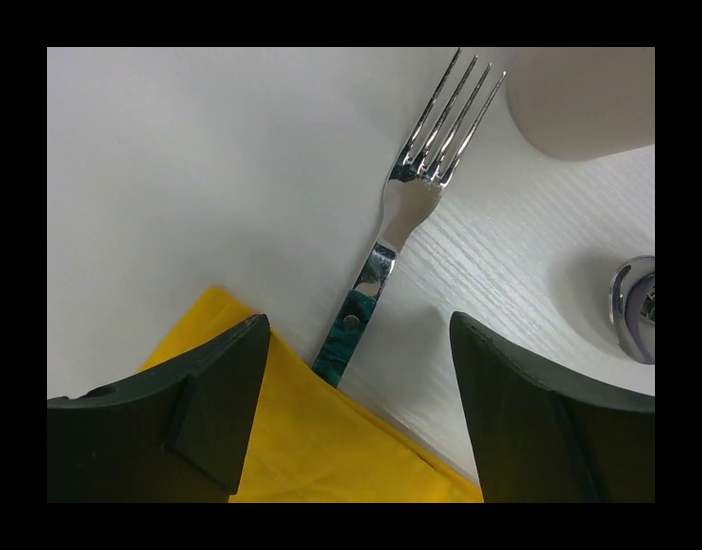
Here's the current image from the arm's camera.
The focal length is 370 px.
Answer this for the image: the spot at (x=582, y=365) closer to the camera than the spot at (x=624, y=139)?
No
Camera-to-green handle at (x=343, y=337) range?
14.4 cm
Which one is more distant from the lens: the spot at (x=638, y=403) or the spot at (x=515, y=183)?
The spot at (x=515, y=183)
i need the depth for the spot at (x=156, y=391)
7.4 cm
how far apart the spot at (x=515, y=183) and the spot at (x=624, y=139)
3.9 cm
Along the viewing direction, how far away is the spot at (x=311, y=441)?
14.4 cm
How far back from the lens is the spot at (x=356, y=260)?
14.5 cm
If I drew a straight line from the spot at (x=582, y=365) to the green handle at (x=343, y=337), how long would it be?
10.0 cm
